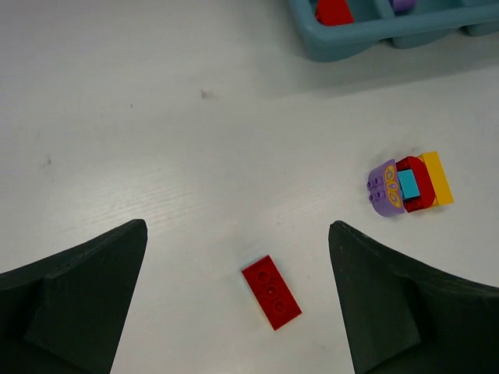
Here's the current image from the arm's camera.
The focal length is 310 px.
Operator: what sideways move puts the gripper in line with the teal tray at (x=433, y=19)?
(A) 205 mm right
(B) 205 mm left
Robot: (A) 205 mm right
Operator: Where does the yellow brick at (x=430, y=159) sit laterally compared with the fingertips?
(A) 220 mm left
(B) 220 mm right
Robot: (B) 220 mm right
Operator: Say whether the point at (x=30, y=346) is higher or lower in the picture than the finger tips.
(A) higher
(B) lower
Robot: (B) lower
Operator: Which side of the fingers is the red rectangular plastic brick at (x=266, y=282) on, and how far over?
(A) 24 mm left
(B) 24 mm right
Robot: (B) 24 mm right
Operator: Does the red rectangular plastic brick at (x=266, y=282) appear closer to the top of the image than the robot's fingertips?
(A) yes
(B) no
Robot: (B) no
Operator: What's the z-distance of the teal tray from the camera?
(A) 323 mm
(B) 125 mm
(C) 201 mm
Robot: (A) 323 mm
